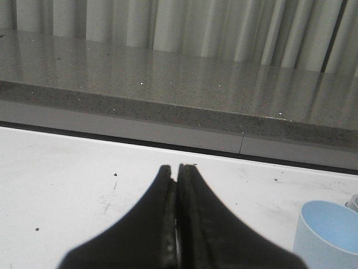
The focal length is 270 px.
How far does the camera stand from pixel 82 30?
3.812 ft

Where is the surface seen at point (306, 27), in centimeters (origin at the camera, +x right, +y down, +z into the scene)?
(49.6, -36.9, 108.3)

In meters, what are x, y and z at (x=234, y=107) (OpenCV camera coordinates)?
(0.111, -0.030, 0.550)

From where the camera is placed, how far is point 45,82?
21.48 inches

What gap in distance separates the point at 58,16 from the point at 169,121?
85.5cm

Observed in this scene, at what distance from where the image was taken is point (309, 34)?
3.563ft

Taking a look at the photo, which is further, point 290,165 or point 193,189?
point 290,165

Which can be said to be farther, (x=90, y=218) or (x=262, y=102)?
(x=262, y=102)

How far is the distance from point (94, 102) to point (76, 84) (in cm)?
7.0

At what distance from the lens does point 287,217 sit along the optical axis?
0.405 metres

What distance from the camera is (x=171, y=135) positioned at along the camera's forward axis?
551 mm

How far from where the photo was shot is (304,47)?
1.112 metres

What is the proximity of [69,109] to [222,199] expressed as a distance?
336 millimetres

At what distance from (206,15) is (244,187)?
80.2 cm

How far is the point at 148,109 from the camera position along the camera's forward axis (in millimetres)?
528

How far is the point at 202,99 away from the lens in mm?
568

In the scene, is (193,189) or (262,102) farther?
(262,102)
